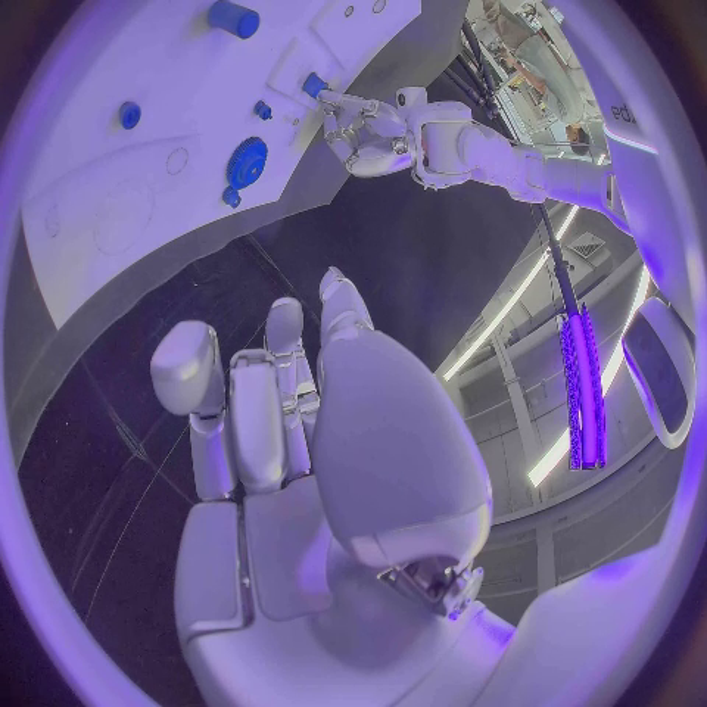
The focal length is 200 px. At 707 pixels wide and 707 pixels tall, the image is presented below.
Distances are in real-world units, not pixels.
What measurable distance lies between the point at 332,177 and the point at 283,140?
372mm

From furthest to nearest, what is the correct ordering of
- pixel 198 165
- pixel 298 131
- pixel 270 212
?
1. pixel 270 212
2. pixel 298 131
3. pixel 198 165

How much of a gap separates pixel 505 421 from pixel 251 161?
2875 mm

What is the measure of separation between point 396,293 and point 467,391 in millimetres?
2207

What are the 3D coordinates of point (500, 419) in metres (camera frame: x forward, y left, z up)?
(2.040, -1.952, -0.681)

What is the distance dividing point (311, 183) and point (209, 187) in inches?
13.57

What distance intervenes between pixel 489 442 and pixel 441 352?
1.603 metres

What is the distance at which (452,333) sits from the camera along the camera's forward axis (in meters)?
1.248

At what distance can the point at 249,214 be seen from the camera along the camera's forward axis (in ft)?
1.021

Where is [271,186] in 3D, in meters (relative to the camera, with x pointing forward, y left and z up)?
(0.301, 0.137, 0.243)

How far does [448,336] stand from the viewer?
1.264m

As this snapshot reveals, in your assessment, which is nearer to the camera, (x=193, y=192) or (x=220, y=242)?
(x=193, y=192)

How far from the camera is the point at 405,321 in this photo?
4.189 feet

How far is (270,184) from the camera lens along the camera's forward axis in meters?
0.295

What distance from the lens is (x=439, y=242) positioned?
0.968 m

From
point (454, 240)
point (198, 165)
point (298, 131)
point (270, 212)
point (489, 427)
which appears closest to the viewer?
point (198, 165)

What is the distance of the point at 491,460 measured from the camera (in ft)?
6.229

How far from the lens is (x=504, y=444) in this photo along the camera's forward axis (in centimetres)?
184.8

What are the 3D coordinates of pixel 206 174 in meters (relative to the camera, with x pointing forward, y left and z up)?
(0.157, 0.158, 0.161)

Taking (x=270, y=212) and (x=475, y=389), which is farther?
(x=475, y=389)

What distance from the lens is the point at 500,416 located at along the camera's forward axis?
205.5cm

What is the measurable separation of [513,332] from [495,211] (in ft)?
8.275
